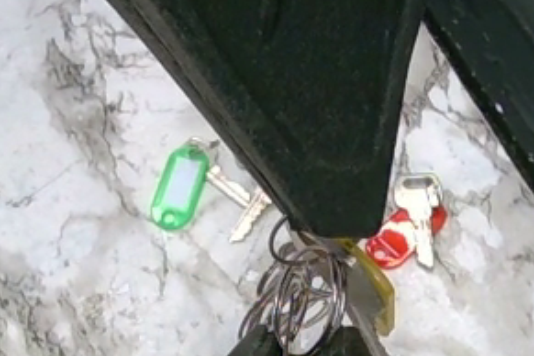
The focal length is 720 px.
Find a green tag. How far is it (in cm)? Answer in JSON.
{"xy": [180, 184], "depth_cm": 37.9}
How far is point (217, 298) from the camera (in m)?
0.355
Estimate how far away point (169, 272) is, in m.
0.361
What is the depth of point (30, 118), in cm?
40.3
